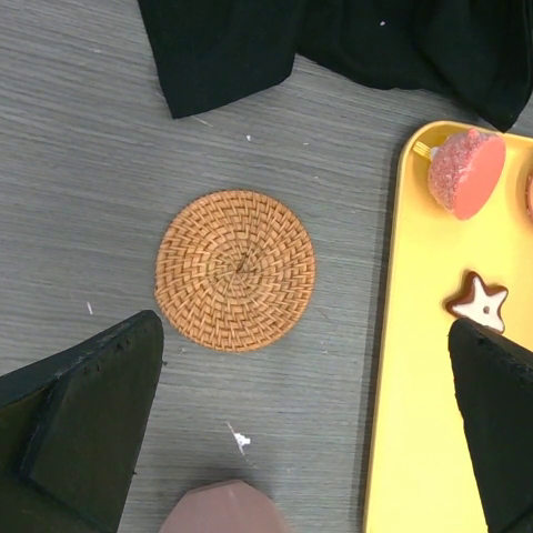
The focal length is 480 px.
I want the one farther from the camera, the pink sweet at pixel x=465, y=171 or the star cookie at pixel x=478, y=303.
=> The star cookie.
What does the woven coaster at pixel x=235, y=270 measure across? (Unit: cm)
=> About 9.7cm.
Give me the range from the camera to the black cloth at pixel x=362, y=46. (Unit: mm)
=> About 293mm.
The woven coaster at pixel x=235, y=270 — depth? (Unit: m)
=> About 0.290m.
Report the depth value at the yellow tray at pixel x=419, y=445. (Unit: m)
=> About 0.331m.
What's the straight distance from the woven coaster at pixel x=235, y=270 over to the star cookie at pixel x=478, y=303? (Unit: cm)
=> About 16.6cm.
